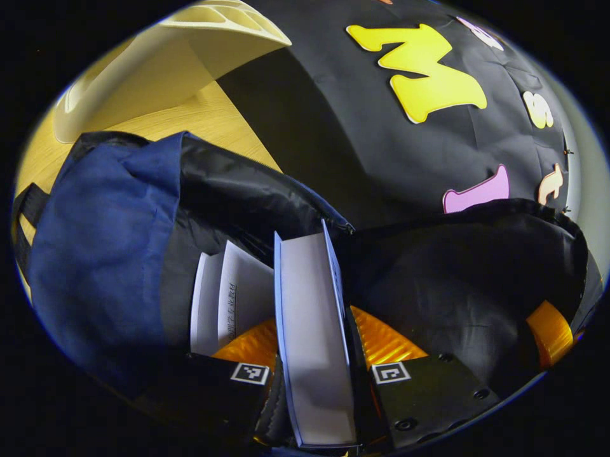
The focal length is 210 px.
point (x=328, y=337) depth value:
0.095 m
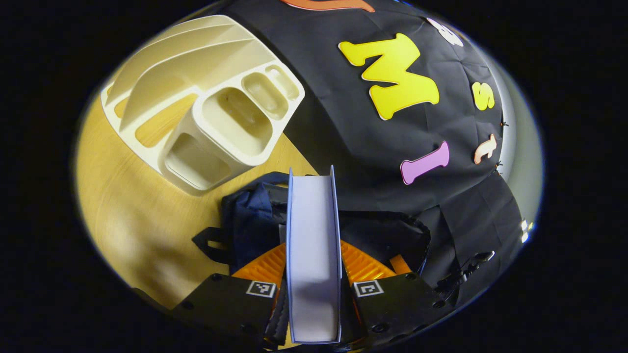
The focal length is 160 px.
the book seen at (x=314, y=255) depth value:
0.100 m
